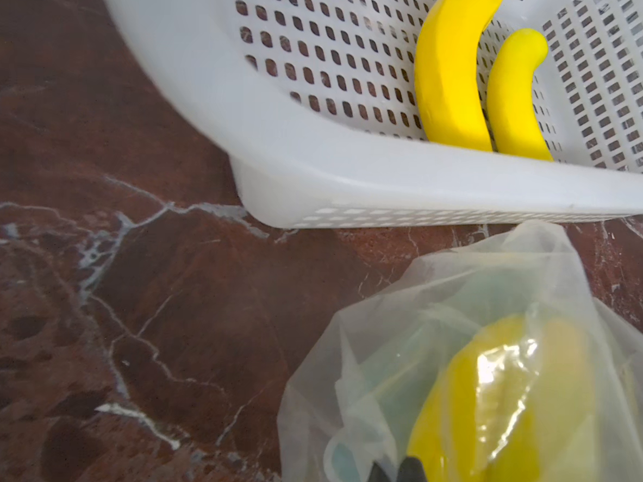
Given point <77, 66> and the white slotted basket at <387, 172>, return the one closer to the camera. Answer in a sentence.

Looking at point <77, 66> and the white slotted basket at <387, 172>, what sits nearer the lens is the white slotted basket at <387, 172>.

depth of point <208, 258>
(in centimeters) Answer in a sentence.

In this image, the depth of point <208, 258> is roughly 15.9 centimeters.

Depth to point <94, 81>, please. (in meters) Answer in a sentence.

The z-distance from the camera to point <94, 81> is 0.171 meters.

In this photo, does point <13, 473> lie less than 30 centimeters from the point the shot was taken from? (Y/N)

Y

